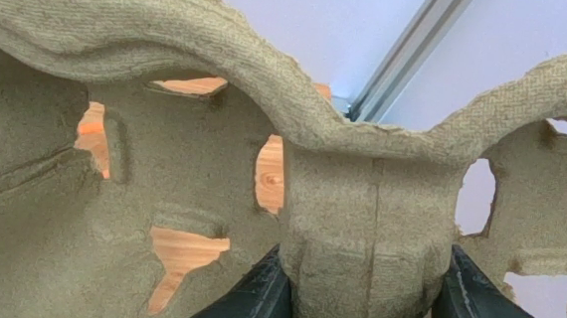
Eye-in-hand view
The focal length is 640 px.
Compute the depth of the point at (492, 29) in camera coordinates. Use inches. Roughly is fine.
24 in.
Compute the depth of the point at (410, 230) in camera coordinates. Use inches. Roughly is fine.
4 in.
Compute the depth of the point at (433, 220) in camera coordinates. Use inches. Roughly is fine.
4 in.
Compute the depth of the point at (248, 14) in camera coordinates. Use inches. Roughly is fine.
28 in.
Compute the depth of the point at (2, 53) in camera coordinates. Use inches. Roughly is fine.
6 in.
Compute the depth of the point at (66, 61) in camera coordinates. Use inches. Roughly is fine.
5 in.
